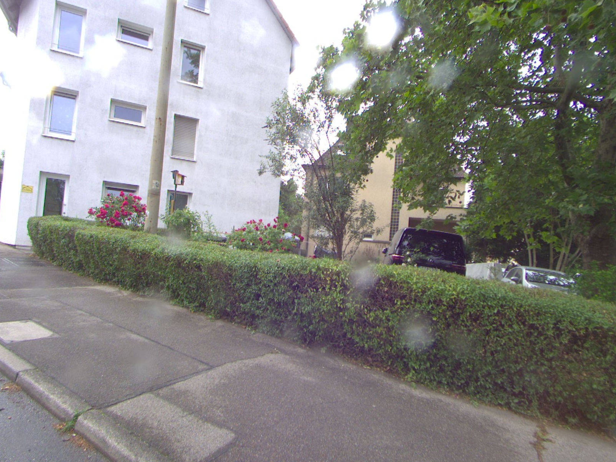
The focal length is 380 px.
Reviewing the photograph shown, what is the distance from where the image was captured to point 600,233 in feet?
25.8

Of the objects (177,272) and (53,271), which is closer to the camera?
(177,272)

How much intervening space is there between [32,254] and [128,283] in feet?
16.7

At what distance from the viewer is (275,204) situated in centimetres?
1549

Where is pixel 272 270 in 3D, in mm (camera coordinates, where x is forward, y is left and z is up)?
(4890, 465, -487)

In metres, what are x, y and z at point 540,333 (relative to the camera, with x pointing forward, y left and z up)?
(3.37, -2.01, -0.86)

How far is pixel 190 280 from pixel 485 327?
415 cm

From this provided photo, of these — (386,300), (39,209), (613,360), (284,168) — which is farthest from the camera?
(39,209)

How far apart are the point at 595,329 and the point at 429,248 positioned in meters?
6.73

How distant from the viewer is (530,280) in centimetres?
1107

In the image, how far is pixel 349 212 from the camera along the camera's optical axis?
695 cm

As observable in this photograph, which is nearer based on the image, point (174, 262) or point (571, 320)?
point (571, 320)

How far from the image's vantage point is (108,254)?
7.22 metres

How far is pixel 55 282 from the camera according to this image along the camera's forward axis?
714 centimetres

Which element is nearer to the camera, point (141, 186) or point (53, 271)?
point (53, 271)

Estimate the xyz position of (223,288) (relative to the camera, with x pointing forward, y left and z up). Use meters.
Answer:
(5.47, 1.23, -0.82)

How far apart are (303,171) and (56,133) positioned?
10.3 metres

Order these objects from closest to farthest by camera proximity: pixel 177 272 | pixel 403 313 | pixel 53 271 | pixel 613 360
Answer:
pixel 613 360 < pixel 403 313 < pixel 177 272 < pixel 53 271

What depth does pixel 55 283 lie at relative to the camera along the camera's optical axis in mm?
6984

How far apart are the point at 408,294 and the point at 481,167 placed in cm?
469

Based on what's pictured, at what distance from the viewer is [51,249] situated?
31.3 ft

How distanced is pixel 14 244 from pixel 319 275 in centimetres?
1181

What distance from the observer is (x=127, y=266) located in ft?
22.5
